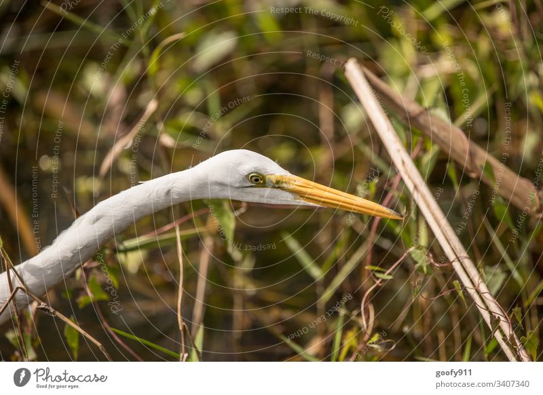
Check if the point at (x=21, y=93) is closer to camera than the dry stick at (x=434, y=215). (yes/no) No.
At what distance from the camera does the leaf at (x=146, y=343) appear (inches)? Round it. Roughly 28 inches.
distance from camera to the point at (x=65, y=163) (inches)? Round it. The camera is 38 inches from the point at (x=65, y=163).
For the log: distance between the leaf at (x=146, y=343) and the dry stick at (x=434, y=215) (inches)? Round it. Around 11 inches.
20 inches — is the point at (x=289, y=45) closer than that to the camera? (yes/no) No.
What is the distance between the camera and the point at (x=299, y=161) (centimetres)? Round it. 93 centimetres or so.
